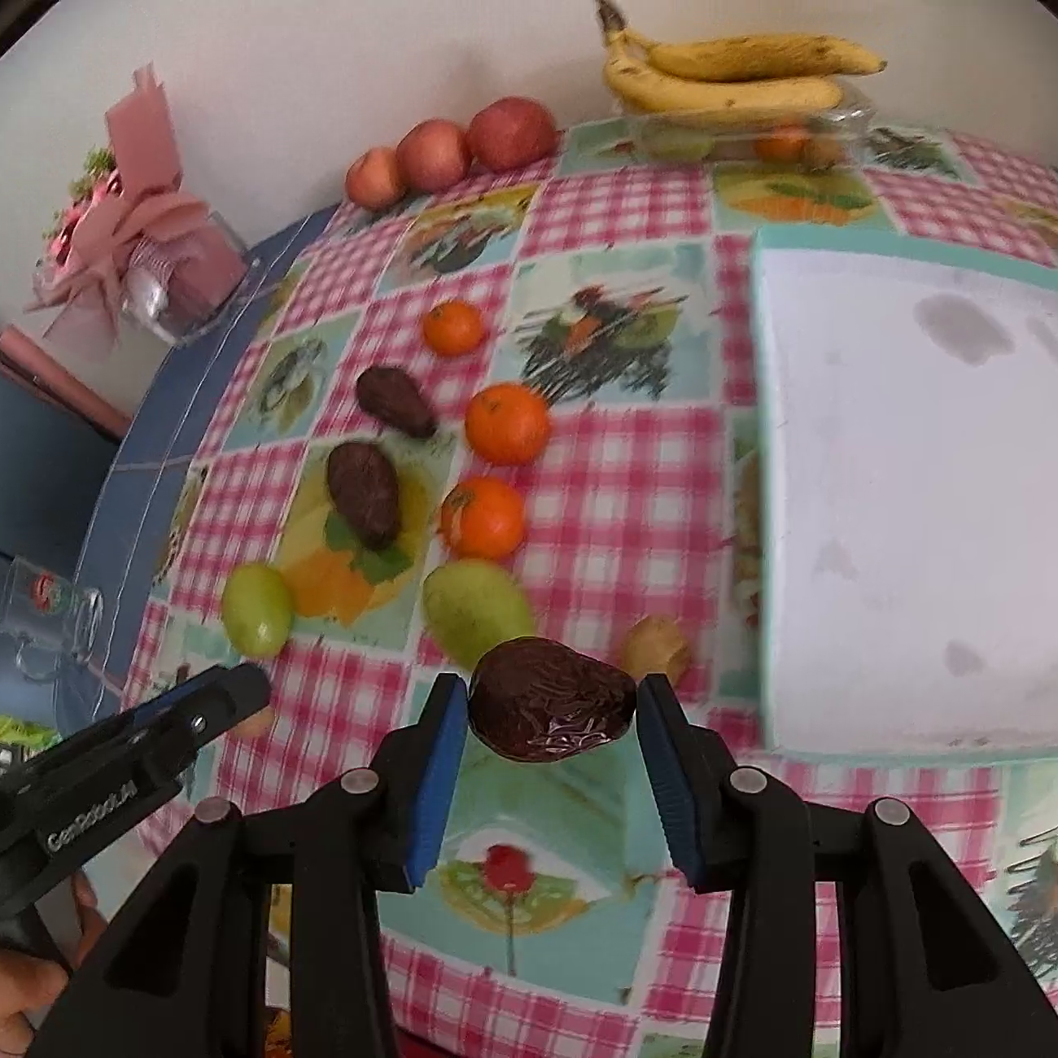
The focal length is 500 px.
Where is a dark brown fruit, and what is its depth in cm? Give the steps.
Position in the image: (542, 703)
Edges: (472, 679), (624, 733)
Span in pixels = √((624 - 472)² + (733 - 679)²) = 161 px
True span ≈ 4.0 cm
Distance from the camera = focal length · true span / span in pixels = 500 · 4.0 / 161 = 12.4 cm
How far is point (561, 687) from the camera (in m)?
0.116
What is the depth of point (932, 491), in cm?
15.5
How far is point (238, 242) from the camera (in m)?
0.447
